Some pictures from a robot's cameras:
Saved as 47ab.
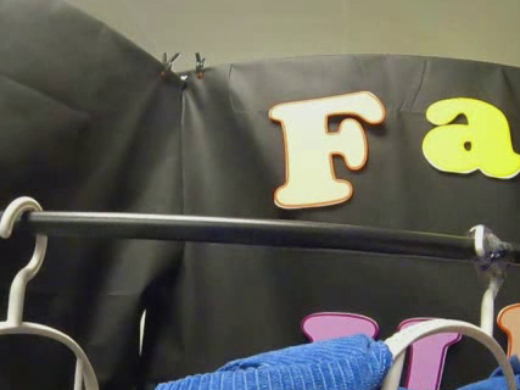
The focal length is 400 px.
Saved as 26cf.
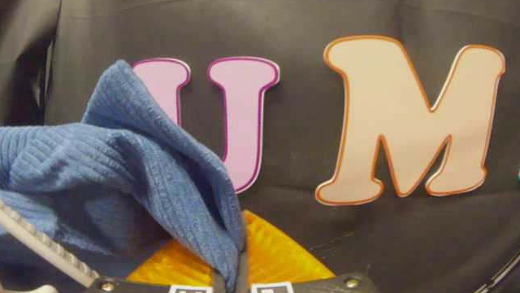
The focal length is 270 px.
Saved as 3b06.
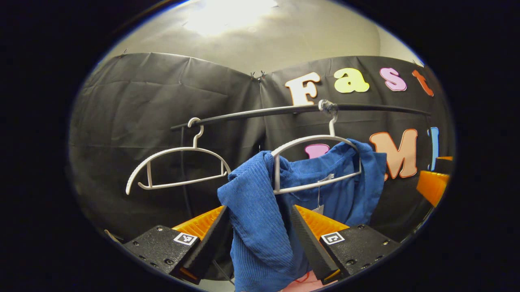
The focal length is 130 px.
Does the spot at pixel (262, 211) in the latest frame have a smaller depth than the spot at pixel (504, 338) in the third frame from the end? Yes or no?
Yes.

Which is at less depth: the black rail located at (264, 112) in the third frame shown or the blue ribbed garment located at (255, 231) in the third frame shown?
blue ribbed garment

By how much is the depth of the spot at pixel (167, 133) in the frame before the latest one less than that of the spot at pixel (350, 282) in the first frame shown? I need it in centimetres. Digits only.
61

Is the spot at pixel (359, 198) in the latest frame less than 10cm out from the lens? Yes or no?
No.

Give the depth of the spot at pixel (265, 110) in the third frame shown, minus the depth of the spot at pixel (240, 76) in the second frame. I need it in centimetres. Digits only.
-16

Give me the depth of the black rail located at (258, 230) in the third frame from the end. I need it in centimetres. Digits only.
23

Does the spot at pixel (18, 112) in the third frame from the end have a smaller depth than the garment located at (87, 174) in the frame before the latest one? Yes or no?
No.

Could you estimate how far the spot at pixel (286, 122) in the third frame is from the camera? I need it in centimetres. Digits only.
81

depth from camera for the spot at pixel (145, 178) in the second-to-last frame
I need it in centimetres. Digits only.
10

